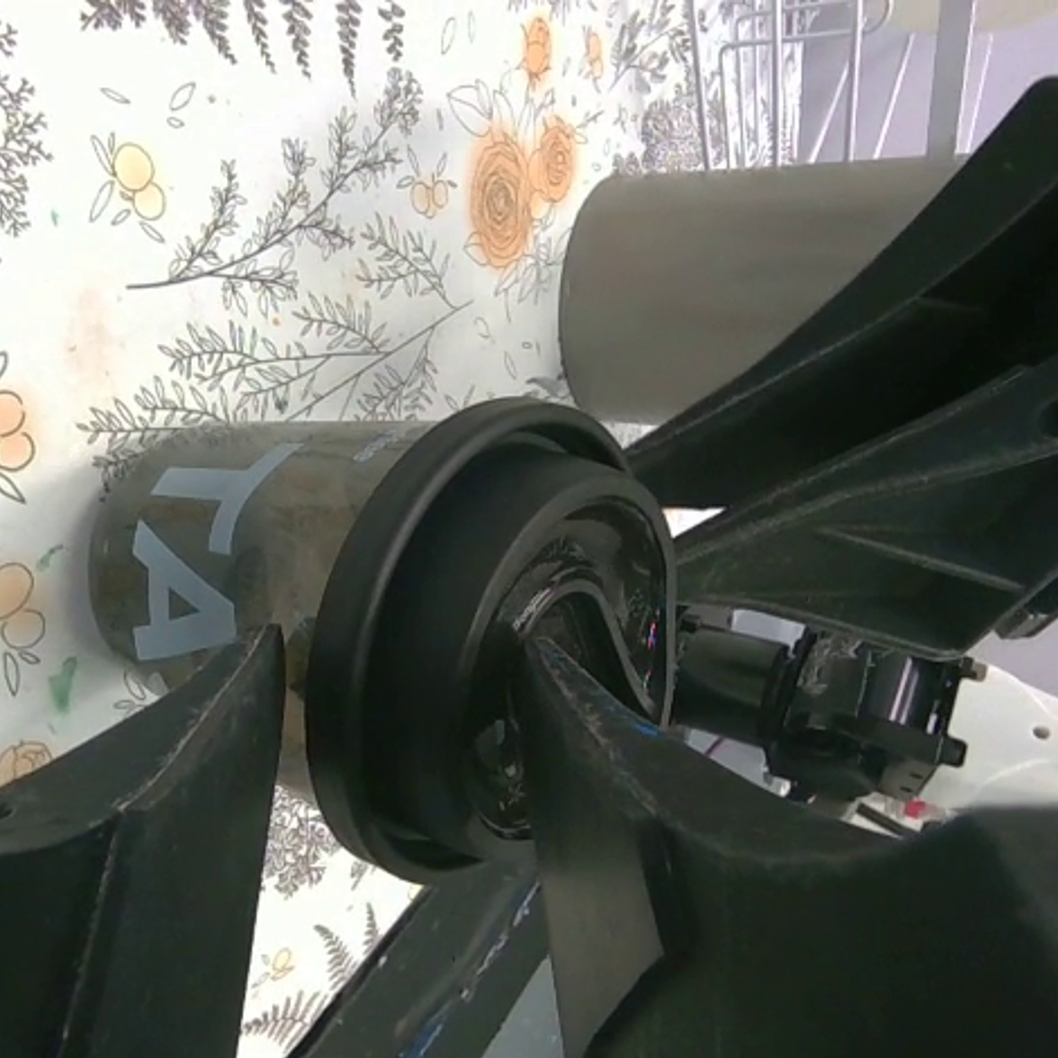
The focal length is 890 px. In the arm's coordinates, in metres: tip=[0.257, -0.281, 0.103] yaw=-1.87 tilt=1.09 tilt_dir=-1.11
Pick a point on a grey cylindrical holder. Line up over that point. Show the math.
Grey cylindrical holder: at (689, 269)
Where the gripper would land: (156, 593)
Gap right in the image ≈ 0.219 m
Gap up in the image ≈ 0.079 m
Image right, in the arm's axes = (cos(yaw), sin(yaw)) = (cos(-1.87), sin(-1.87)) = (-0.295, -0.956)
Image up, in the arm's axes = (-sin(yaw), cos(yaw)) = (0.956, -0.295)
Move = gap right × image right + gap up × image up = 0.219 × (-0.295, -0.956) + 0.079 × (0.956, -0.295) = (0.011, -0.233) m
Target = tip + move = (0.257, -0.281) + (0.011, -0.233) = (0.268, -0.514) m
Length of the move = √(0.011² + (-0.233)²) = 0.233 m
Lined up before moving (within 0.02 m)? 0.233 ≥ 0.02, so no
